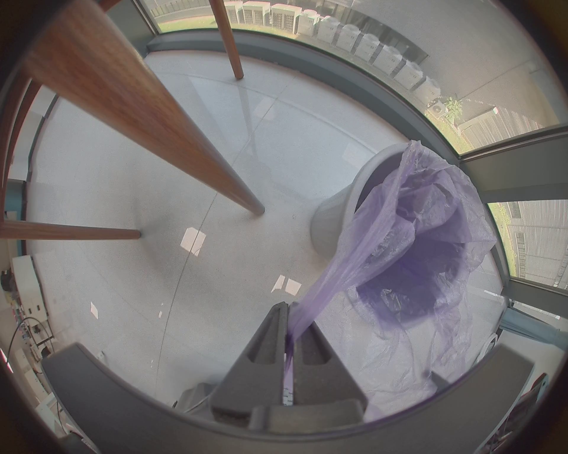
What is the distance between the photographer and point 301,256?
36.4 cm

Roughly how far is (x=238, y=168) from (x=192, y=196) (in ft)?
0.449

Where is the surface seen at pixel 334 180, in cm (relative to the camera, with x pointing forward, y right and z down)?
(36.1, 12.5, -11.7)

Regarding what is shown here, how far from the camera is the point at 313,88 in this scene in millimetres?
345

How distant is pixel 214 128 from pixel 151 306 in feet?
1.798

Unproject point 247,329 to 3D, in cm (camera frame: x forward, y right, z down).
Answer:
(36.2, -9.6, 27.4)

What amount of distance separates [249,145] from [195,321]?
497 mm

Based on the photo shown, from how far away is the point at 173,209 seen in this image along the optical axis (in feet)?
1.131

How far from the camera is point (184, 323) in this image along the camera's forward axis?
35.3 centimetres

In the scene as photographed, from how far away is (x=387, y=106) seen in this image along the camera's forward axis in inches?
12.18

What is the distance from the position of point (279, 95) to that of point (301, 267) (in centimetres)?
46.2

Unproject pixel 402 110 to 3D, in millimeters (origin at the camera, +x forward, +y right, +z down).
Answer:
(309, 349, -343)

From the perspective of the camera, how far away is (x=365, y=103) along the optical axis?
1.123 ft

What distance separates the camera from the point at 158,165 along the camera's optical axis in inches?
13.36

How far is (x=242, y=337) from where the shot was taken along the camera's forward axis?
362 mm

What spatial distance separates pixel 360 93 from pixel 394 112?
0.111 metres

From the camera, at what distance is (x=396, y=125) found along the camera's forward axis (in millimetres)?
344

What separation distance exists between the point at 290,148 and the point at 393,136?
326mm
